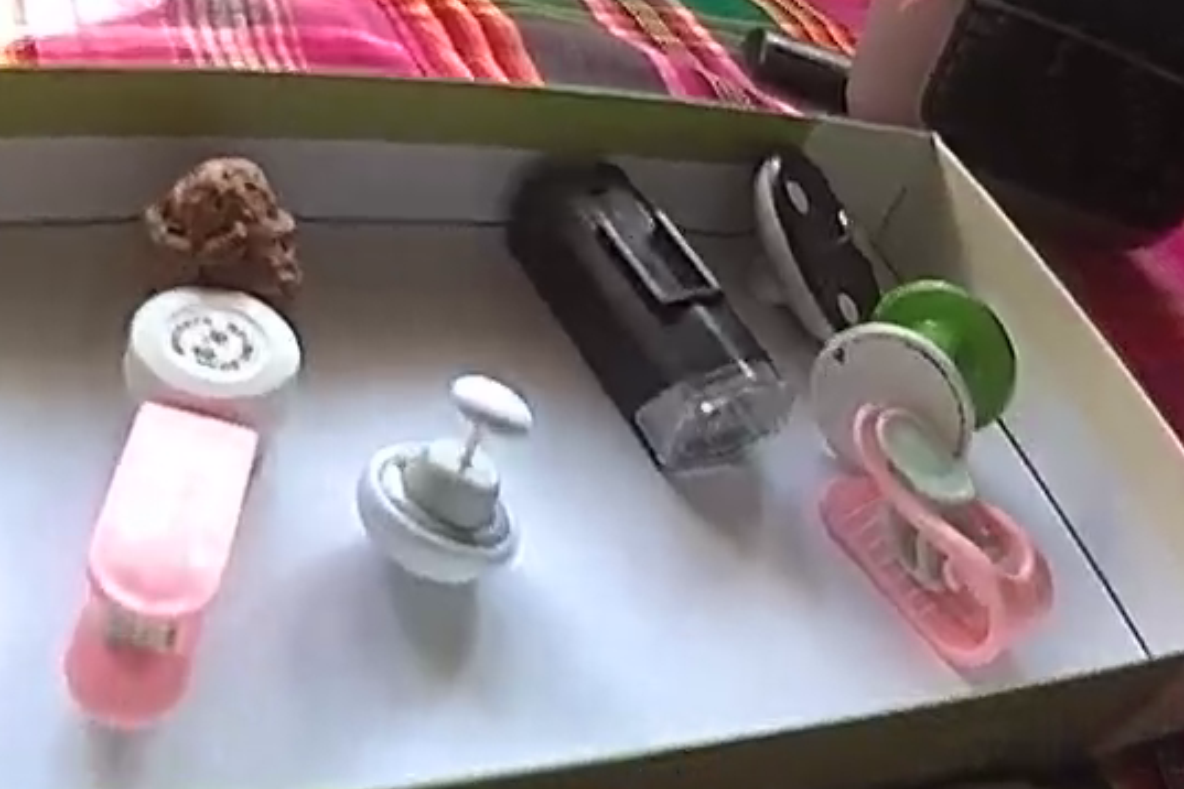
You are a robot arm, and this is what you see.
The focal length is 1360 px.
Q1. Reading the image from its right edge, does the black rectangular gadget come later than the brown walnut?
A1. no

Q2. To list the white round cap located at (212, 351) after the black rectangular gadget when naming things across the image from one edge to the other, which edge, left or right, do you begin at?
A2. right

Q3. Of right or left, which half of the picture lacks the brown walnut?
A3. right

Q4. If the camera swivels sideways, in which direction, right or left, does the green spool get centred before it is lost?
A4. right

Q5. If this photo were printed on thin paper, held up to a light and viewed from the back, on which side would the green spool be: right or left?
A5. left

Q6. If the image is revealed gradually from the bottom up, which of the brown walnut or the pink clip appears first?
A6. the pink clip

